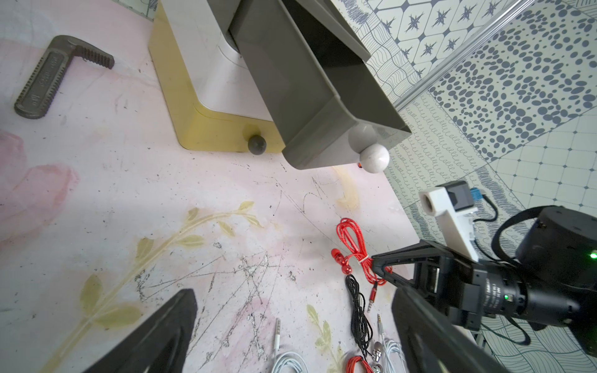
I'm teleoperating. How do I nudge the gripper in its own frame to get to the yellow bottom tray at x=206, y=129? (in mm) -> left: 110, up: 24, forward: 200
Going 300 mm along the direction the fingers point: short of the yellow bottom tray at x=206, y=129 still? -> no
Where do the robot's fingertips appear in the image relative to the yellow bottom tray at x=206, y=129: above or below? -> below
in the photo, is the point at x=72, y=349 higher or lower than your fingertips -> lower
